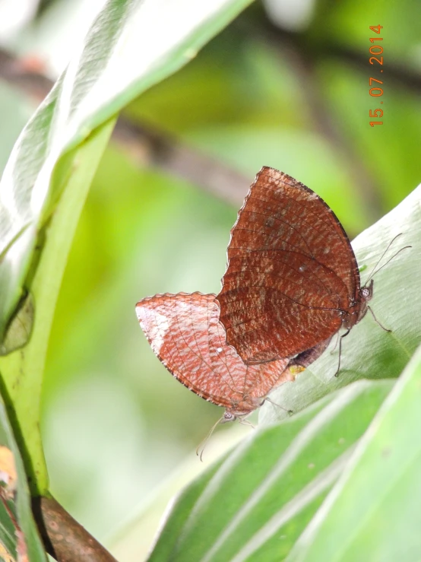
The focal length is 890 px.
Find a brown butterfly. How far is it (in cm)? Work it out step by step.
Pixel: (288, 274)
Endpoints: (285, 174), (292, 361)
Size in the image = sqrt((292 - 285)^2 + (361 - 174)^2) = 187 px
Actual size: about 4.1 cm
Depth = focal length * actual size / size in the image = 890 * 4.1 / 187 = 19.5 cm
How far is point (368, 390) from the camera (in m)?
0.141
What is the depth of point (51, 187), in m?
0.139
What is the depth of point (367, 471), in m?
0.117
